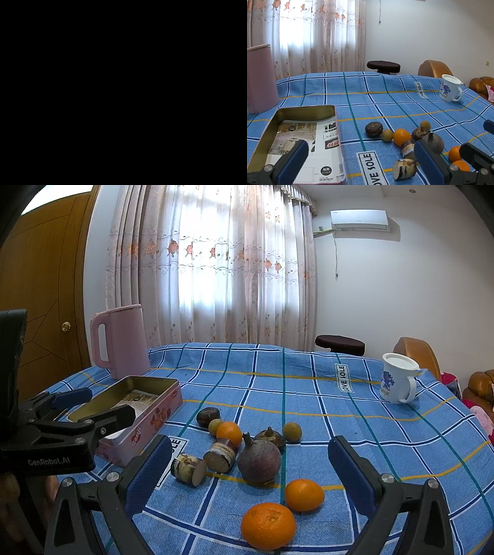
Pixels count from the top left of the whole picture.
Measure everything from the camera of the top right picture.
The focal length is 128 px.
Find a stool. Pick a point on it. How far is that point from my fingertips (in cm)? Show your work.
Where the fingertips would meet: at (360, 137), depth ≈ 13.1 cm
Stool: at (383, 66), depth ≈ 203.9 cm
Ahead = object depth − fingertip depth = 203.9 − 13.1 = 190.8 cm
Right of the fingertips ≈ 38.0 cm
Down from the fingertips ≈ -66.8 cm
Distance = √(ahead² + right² + down²) = √(190.8² + 38.0² + (-66.8)²) = 205.7 cm
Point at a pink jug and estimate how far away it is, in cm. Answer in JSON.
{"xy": [253, 79], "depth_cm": 27.9}
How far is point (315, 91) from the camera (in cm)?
44.5
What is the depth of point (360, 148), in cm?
23.6
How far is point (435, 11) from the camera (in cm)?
168.1
